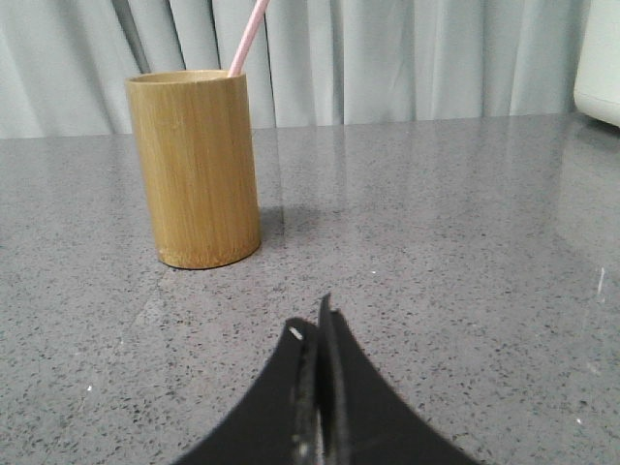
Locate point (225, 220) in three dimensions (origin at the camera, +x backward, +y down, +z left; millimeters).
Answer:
(-335, -1, 57)

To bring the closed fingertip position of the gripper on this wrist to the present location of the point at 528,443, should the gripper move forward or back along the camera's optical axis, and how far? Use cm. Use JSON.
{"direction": "forward", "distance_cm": 7.8}

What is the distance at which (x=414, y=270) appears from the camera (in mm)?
325

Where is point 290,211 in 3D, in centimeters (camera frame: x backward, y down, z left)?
(-43.7, -0.9, 1.5)

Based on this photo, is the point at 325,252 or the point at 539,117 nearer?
the point at 325,252

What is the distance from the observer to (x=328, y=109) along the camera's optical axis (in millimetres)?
752

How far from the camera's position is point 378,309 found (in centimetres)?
28.6

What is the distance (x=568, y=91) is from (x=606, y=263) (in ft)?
1.588

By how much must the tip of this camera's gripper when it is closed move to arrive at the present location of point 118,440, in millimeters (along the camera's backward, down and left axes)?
(-91, 63, 84)

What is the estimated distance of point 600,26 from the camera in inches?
22.55

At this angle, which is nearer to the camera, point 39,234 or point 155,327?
point 155,327

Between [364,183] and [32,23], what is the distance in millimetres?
569

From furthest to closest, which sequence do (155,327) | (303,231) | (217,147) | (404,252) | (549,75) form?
(549,75), (303,231), (404,252), (217,147), (155,327)

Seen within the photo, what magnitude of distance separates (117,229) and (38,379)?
19.2 centimetres

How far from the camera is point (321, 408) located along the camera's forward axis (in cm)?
9.7

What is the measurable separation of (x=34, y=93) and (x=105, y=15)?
18.3cm

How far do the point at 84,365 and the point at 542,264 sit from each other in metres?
0.287

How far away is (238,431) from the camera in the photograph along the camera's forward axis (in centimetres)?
6.9

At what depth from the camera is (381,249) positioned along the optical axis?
1.171 ft

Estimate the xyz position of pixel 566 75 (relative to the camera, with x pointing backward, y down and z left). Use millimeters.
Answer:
(-698, -212, -376)

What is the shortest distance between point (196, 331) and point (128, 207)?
0.238 m

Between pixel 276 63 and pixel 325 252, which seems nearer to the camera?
pixel 325 252

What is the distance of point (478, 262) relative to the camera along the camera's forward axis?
1.087 ft

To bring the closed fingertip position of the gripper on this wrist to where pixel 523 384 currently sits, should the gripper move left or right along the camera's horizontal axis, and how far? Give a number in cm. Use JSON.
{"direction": "right", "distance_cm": 9.8}

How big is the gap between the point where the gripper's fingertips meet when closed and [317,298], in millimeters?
184

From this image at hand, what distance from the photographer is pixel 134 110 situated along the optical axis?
1.032 ft

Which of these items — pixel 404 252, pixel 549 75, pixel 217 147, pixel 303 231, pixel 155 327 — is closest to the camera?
pixel 155 327
